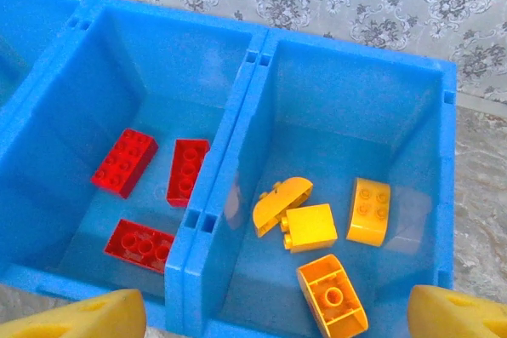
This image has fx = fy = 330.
Would moving the red lego located at (120, 171) a bit to the left, as the camera sees it, bring it sideways closer to the yellow brick located at (367, 228)? Return JSON.
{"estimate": "no"}
Zoomed in at the bottom of this image and scrolling up, which of the yellow brick located at (367, 228) or the red lego located at (120, 171) comes into view first? Return JSON.
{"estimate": "the yellow brick"}
A scanner reads this picture one horizontal line at a time, beginning with the top line. Which of the red lego located at (120, 171) or the yellow brick located at (367, 228) does it reach first? Return JSON.
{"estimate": "the red lego"}
Suppose the yellow brick located at (367, 228) is dragged straight away from the red lego located at (120, 171). Which way does it move in the camera's view, right or left? Return JSON.
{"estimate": "right"}
